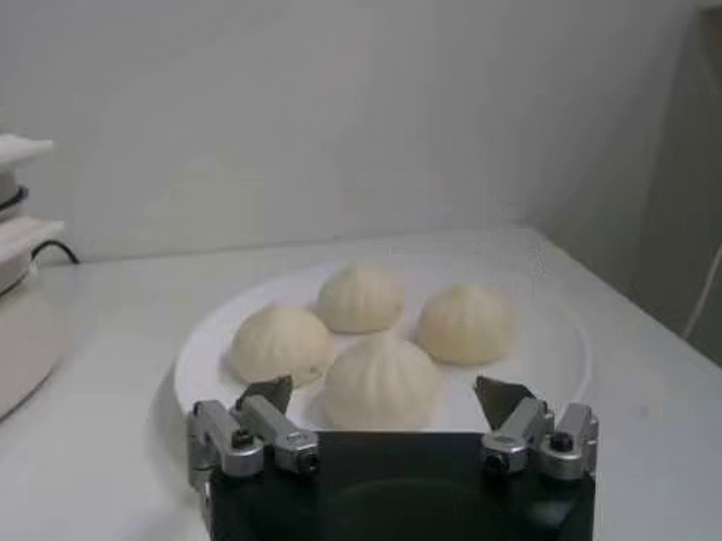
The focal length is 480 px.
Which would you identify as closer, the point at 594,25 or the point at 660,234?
the point at 594,25

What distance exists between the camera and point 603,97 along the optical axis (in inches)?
26.08

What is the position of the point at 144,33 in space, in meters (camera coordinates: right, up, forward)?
(-0.262, 0.287, 0.581)

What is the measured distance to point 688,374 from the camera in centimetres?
37.9

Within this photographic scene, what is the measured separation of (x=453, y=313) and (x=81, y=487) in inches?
11.19

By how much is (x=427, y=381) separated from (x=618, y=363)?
0.18 meters

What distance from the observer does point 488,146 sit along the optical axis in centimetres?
67.3

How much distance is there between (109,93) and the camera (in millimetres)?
605

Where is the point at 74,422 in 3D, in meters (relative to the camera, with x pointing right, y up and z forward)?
(-0.216, -0.115, 0.360)

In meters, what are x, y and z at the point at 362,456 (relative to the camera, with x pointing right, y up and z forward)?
(0.000, -0.059, 0.153)

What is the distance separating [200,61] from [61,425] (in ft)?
1.47

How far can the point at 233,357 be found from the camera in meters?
0.39

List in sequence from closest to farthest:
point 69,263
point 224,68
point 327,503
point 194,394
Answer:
point 327,503 → point 194,394 → point 224,68 → point 69,263

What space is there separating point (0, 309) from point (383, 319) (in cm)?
30.2

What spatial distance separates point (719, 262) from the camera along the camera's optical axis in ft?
2.60

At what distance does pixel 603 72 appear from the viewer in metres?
0.65

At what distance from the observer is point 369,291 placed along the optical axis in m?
0.44

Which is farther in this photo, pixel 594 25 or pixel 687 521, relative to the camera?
pixel 594 25

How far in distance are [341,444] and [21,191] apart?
37.1 cm

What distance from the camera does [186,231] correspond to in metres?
0.68

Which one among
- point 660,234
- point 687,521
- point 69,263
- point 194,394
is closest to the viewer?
point 687,521

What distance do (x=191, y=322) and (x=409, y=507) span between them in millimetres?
419
